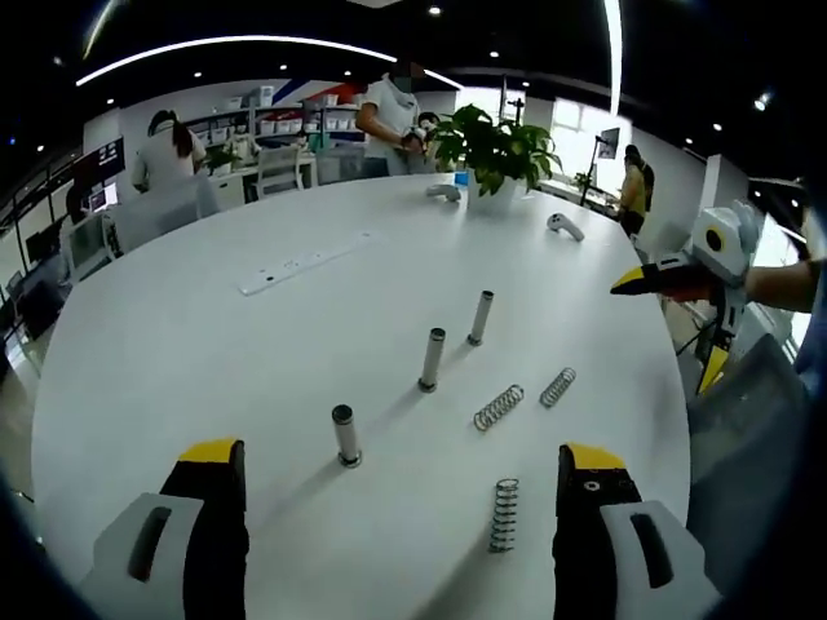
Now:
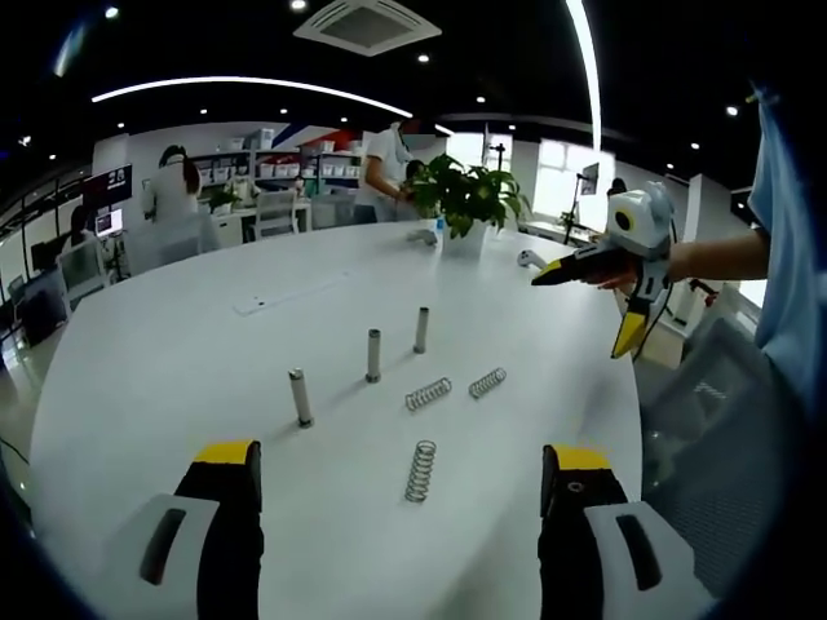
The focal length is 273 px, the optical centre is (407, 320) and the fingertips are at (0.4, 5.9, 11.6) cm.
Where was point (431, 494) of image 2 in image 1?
[515, 541]
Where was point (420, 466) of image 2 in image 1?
[501, 508]
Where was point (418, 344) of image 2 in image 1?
[474, 334]
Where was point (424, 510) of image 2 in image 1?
[509, 561]
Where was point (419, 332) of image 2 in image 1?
[477, 321]
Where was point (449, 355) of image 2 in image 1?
[508, 348]
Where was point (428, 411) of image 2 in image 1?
[498, 429]
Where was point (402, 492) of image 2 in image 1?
[483, 540]
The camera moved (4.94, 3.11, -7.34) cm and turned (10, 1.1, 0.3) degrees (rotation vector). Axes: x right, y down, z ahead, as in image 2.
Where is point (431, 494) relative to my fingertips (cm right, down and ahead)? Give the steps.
Same point in image 1: (515, 541)
Lens distortion: too large to triangulate
Depth: about 17.1 cm
Right of the camera: about 1.8 cm
Down from the camera: about 12.7 cm
From the fingertips = (right, down, depth) - fingertips = (1.8, 12.7, 17.1) - (0.4, 5.9, 11.6) = (1.4, 6.8, 5.5) cm
Between the fingers? no
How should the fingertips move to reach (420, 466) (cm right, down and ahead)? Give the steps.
Same point in image 1: (501, 508)
Lens distortion: too large to triangulate
Depth: about 19.2 cm
Right of the camera: about 1.1 cm
Down from the camera: about 11.4 cm
From the fingertips = (right, down, depth) - fingertips = (1.1, 11.4, 19.2) - (0.4, 5.9, 11.6) = (0.7, 5.5, 7.6) cm
Between the fingers? no
